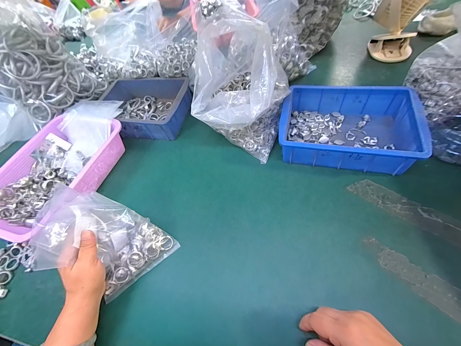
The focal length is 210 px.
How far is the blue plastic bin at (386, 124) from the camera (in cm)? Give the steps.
Edges: (278, 133), (431, 135)
Physical span ≈ 32.2 cm
Span in pixels = √((431 - 278)² + (135 - 133)²) = 153 px
Depth = focal length × physical span / span in pixels = 210 × 32.2 / 153 = 44.2 cm
